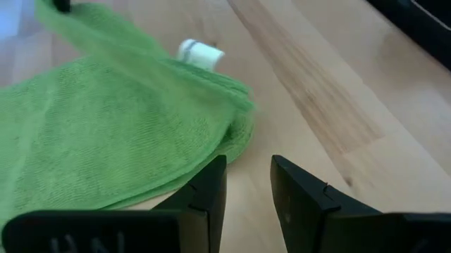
- range to the green towel located at <120, 121> from gripper tips (centimetres): 12.6
